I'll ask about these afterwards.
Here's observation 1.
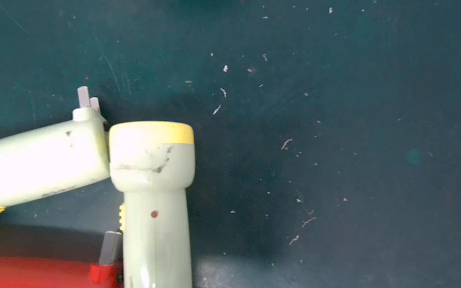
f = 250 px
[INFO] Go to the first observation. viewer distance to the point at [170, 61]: 6.7in
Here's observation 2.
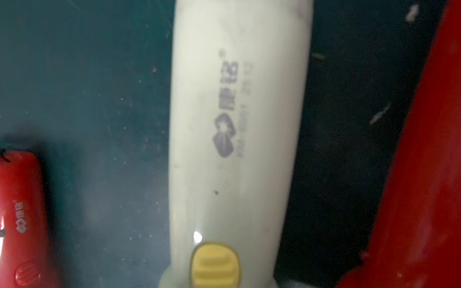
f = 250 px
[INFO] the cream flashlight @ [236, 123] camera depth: 2.3in
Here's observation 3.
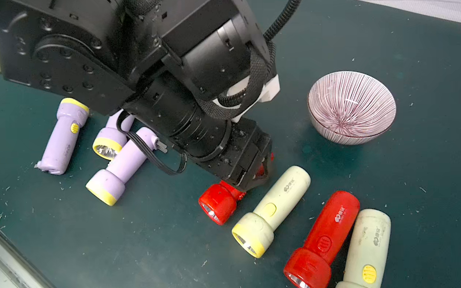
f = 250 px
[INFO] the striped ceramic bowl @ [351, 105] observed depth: 16.0in
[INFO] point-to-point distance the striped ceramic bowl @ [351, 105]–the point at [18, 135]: 22.9in
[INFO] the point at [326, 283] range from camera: 10.3in
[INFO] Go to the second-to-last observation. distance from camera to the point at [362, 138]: 3.5in
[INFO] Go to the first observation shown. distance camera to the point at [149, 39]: 6.8in
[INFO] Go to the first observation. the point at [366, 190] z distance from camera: 6.5in
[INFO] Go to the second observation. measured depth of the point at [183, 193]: 2.5in
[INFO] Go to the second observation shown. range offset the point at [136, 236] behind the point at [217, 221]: 3.2in
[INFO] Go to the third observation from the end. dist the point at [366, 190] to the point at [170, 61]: 6.0in
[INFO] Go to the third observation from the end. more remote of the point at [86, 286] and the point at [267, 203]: the point at [267, 203]
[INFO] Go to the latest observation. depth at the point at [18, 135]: 17.0in
